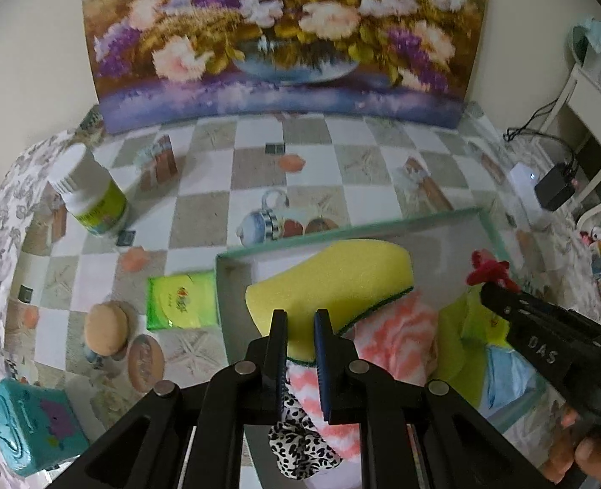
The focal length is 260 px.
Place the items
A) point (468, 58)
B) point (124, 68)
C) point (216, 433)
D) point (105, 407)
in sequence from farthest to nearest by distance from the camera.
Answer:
1. point (468, 58)
2. point (124, 68)
3. point (105, 407)
4. point (216, 433)

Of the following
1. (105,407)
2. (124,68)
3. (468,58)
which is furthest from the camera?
(468,58)

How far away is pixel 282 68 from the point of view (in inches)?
11.58

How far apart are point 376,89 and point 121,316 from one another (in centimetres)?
42.5

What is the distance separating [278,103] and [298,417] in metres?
0.371

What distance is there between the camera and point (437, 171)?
0.307m

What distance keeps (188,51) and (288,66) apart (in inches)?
5.49

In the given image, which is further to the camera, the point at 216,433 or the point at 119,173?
the point at 119,173

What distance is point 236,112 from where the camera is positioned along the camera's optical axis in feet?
1.105

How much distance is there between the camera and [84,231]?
23.7 cm

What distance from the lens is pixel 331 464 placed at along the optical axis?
0.125 metres

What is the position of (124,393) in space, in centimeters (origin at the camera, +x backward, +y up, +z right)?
(-16.5, -13.2, -15.8)

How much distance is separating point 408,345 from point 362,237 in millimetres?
118

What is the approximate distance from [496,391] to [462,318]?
8.5 cm

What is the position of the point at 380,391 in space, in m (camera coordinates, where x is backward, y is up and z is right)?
(-0.063, -0.042, 0.023)

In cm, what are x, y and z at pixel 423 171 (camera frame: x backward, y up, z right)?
(-30.3, 9.5, 16.0)

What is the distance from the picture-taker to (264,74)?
0.981ft

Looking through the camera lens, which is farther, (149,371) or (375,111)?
(375,111)

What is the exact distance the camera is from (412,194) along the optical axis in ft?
0.933

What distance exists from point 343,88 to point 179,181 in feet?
0.840

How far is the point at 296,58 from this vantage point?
28.5 cm

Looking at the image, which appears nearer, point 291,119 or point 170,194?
point 170,194

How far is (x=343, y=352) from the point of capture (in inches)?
3.41
